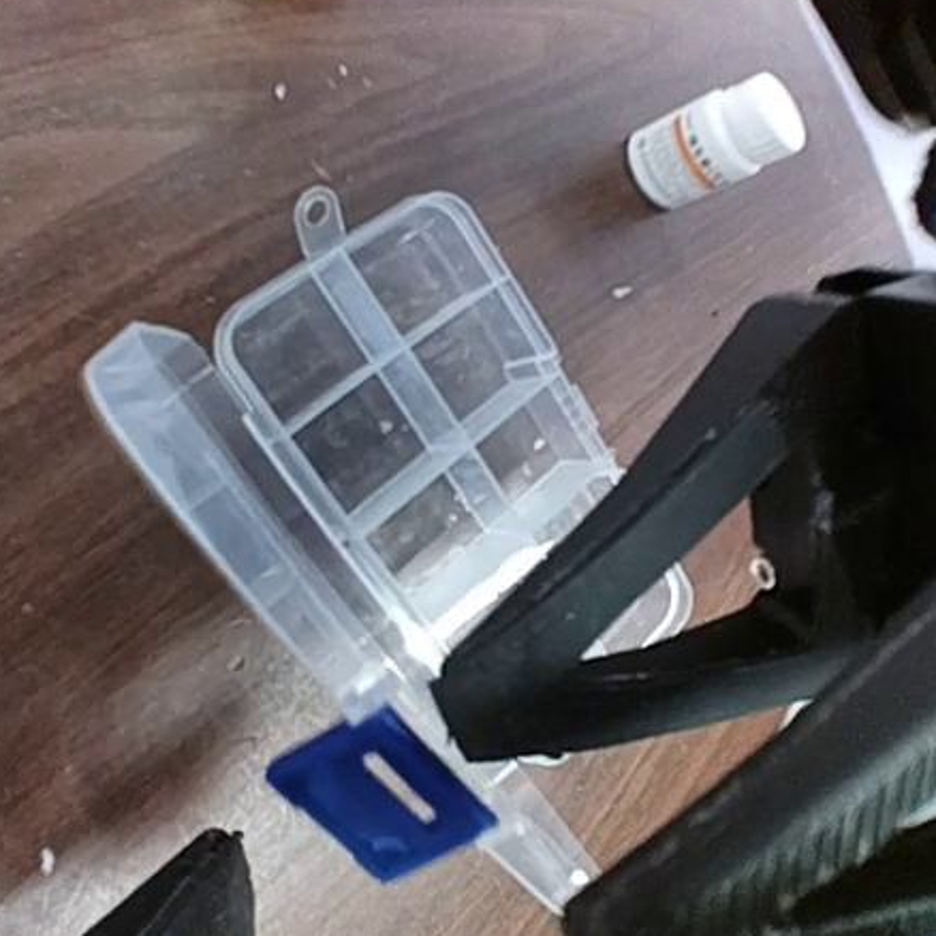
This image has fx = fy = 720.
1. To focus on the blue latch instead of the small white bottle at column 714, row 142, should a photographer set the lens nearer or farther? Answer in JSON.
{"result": "nearer"}
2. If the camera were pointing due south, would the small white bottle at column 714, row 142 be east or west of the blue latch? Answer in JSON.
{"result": "west"}
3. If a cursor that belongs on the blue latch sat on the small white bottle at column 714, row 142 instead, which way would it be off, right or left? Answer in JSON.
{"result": "right"}
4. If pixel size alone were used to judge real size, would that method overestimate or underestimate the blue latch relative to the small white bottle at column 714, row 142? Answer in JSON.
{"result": "overestimate"}
